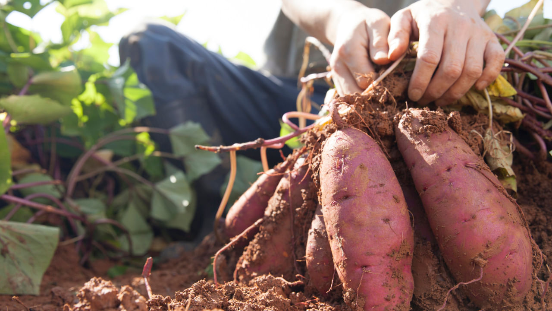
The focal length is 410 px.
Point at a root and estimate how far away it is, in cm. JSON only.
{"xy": [225, 196], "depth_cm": 44.1}
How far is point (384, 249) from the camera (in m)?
0.313
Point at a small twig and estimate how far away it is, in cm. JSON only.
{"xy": [255, 142], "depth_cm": 38.6}
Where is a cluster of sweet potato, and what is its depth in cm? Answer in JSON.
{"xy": [388, 220], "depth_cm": 31.7}
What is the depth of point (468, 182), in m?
0.323
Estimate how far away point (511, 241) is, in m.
0.312
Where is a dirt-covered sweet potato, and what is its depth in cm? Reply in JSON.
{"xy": [467, 212], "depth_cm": 31.6}
